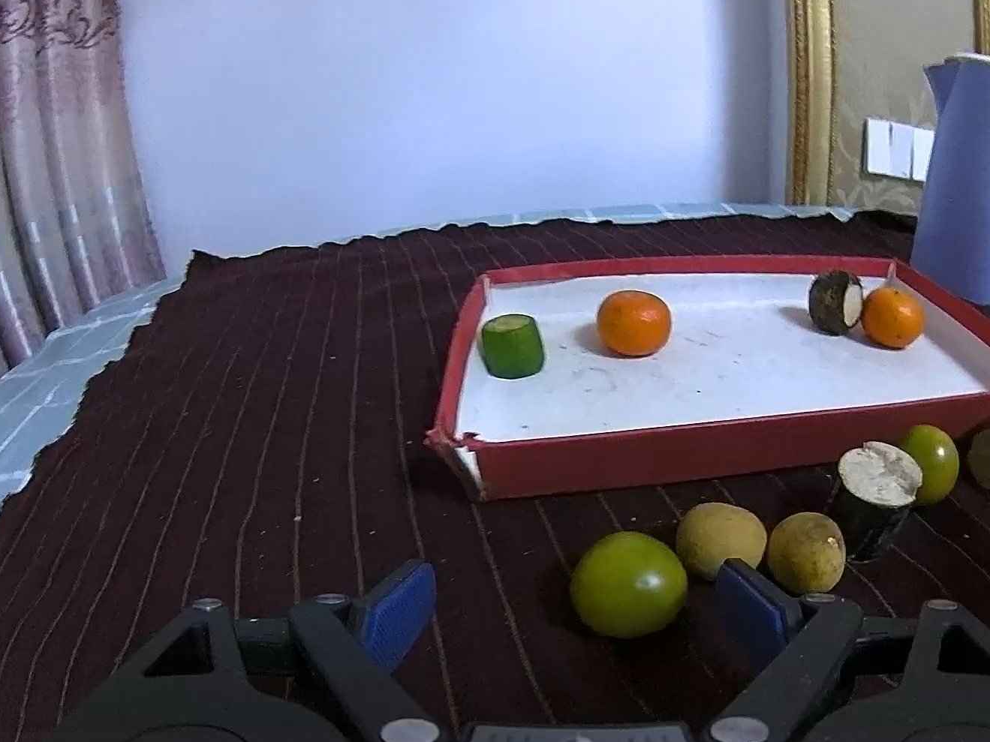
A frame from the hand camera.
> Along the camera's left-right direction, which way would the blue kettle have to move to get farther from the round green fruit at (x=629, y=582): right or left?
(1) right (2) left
(1)
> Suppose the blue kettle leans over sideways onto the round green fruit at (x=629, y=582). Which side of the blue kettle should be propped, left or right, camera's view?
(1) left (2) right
(1)
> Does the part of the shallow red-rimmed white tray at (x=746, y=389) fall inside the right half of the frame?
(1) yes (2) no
(1)
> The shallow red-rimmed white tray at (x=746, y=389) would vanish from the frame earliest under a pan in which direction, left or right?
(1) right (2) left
(2)
